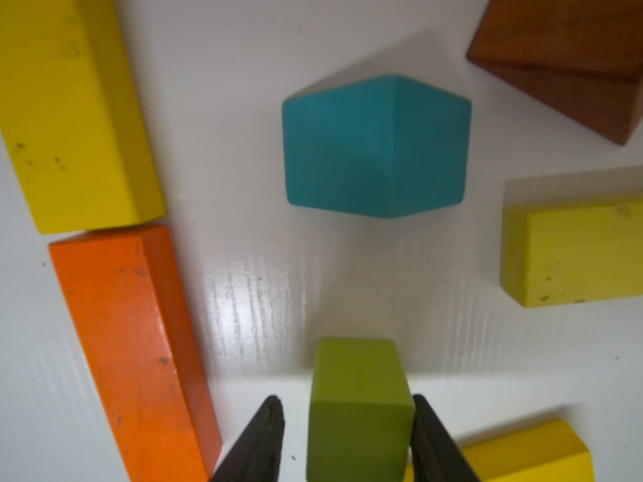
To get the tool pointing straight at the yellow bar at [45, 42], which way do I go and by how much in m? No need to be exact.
left: 0.08 m, up: 0.10 m

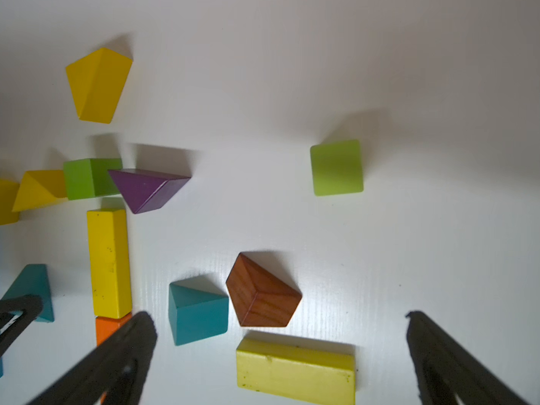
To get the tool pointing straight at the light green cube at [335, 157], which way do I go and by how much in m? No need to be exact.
right: 0.04 m, up: 0.03 m

